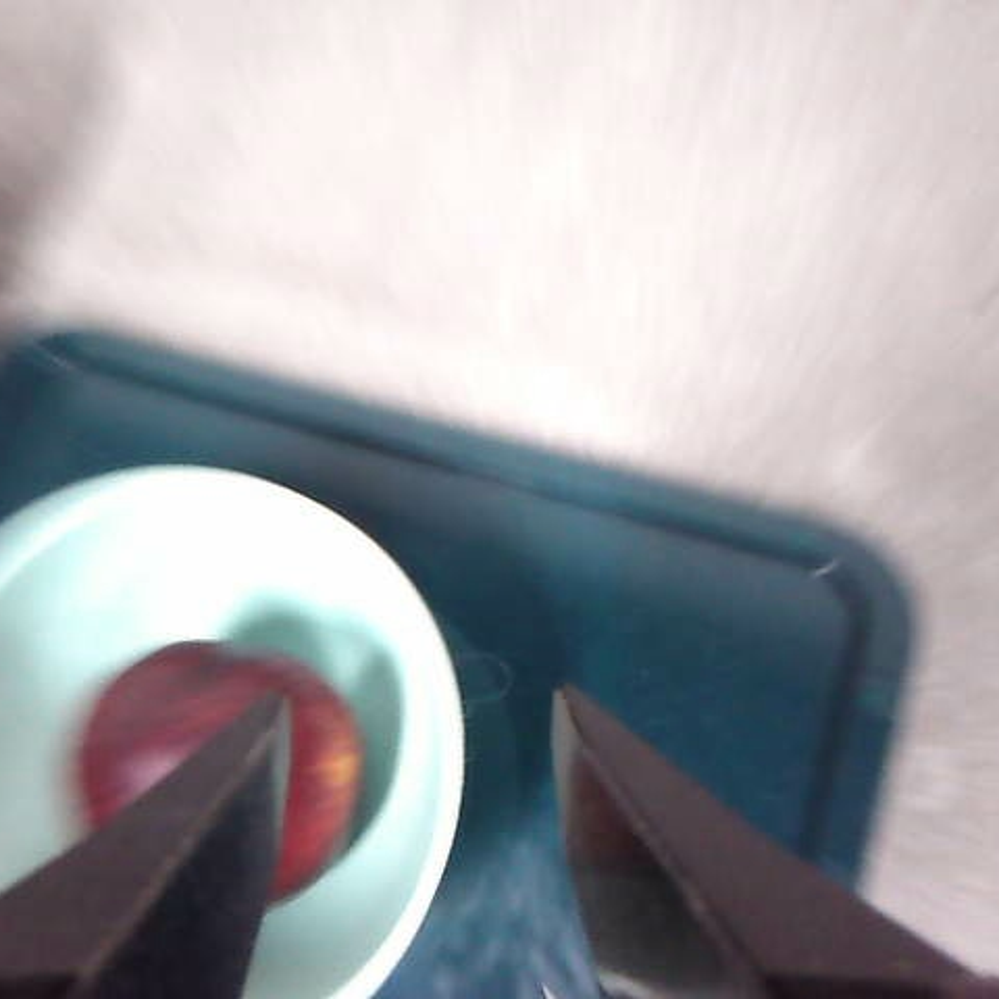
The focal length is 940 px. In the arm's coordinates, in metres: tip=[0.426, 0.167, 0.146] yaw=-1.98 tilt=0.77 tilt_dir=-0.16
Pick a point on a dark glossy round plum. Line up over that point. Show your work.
Dark glossy round plum: pixel (319, 775)
Spot straight below the gripper: (524, 790)
Offset right in the image ≈ -0.038 m
Offset up in the image ≈ 0.000 m
Image right, in the arm's axes = (cos(yaw), sin(yaw)) = (cos(-1.98), sin(-1.98)) = (-0.398, -0.917)
Image up, in the arm's axes = (-sin(yaw), cos(yaw)) = (0.917, -0.398)
Move = offset right * image right + offset up * image up = -0.038 * (-0.398, -0.917) + 0.000 * (0.917, -0.398) = (0.015, 0.035) m
Target = tip + move = (0.426, 0.167) + (0.015, 0.035) = (0.441, 0.202) m
Distance to move = sqrt(0.015^2 + 0.035^2) = 0.038 m
Already lined up (within 0.02 m)? 0.038 >= 0.02, so no
